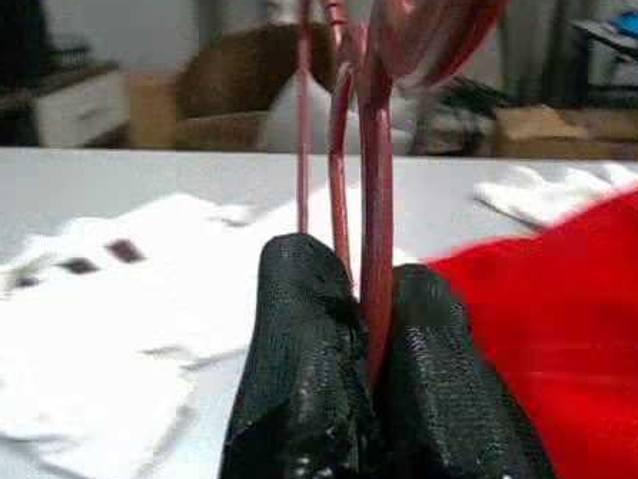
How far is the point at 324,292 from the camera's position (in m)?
0.077

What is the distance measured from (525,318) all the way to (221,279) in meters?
0.249

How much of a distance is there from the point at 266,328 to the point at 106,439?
27.9cm

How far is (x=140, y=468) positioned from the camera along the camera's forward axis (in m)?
0.301

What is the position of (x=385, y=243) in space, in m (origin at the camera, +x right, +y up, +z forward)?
(0.009, -0.001, 0.080)

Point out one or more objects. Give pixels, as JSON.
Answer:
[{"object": "red hanger", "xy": [371, 106]}]

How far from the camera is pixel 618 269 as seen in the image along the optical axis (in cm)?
27.4

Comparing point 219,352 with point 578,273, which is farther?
point 219,352

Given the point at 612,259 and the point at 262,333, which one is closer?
the point at 262,333

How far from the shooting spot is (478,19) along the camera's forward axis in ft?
0.173

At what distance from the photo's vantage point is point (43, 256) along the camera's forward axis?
47.5 centimetres

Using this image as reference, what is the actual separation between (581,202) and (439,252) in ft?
0.513

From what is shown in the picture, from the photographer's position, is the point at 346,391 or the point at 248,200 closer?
the point at 346,391

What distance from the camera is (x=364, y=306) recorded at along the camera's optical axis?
0.078 meters

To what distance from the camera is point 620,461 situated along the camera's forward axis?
22.4 centimetres

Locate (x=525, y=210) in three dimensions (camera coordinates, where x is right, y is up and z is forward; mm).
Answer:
(199, 28, 565)

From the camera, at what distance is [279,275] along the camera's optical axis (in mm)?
81

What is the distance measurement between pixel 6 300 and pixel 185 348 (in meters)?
0.146
